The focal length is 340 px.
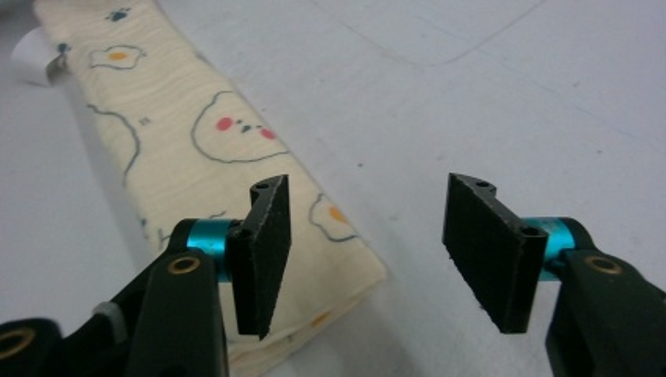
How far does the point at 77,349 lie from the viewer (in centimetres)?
5.5

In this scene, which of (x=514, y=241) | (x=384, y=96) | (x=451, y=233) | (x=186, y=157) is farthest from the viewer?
(x=384, y=96)

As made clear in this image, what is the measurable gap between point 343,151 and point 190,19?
0.573 ft

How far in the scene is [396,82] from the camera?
190 millimetres

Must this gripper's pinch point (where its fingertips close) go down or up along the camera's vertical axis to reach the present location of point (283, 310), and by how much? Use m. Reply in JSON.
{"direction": "down", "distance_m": 0.037}

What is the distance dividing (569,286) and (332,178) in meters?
0.112

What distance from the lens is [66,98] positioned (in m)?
0.224

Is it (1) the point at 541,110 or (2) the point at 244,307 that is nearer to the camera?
(2) the point at 244,307

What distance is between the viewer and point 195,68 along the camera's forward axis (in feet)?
0.628

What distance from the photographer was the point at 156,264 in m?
0.065

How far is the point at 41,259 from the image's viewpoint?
0.531ft

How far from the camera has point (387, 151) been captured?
0.167 m

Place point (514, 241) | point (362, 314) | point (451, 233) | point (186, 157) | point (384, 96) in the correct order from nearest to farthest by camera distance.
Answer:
point (514, 241), point (451, 233), point (362, 314), point (186, 157), point (384, 96)

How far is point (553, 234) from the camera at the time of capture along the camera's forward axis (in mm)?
73

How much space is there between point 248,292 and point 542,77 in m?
0.185

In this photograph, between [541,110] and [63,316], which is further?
[541,110]

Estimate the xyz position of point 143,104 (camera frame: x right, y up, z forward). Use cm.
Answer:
(-10.1, 4.5, 18.1)

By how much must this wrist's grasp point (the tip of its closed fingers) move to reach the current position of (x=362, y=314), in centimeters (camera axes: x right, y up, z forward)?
(0.2, -4.2, 1.7)

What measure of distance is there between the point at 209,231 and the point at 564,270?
2.87 inches

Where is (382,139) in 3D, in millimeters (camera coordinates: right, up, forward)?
(25, 25, 171)

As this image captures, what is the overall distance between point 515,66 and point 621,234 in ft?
0.329

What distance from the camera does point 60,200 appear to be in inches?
7.06

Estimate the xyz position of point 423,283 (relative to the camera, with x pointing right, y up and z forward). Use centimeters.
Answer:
(3.5, -3.7, 13.2)

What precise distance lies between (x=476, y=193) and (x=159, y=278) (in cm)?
7.1

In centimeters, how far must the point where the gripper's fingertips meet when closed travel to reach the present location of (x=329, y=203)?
3.3

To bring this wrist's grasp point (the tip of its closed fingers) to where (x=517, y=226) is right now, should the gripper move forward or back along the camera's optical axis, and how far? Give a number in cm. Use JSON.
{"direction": "back", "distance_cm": 4.2}

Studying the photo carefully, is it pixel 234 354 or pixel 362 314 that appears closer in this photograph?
pixel 234 354
